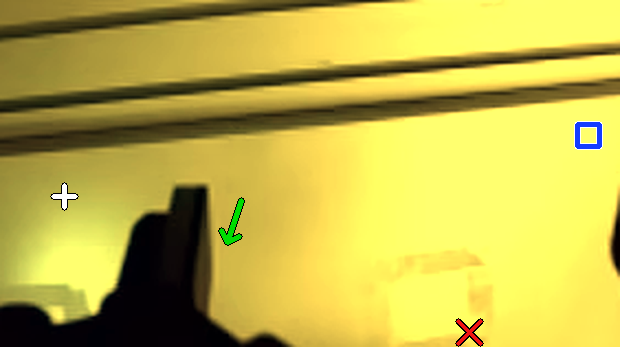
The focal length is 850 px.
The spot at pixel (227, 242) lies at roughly 58.1 cm from the camera.
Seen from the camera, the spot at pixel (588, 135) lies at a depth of 57.5 cm.
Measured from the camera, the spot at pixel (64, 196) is 55.0 cm away.
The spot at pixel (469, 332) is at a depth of 64.2 cm.
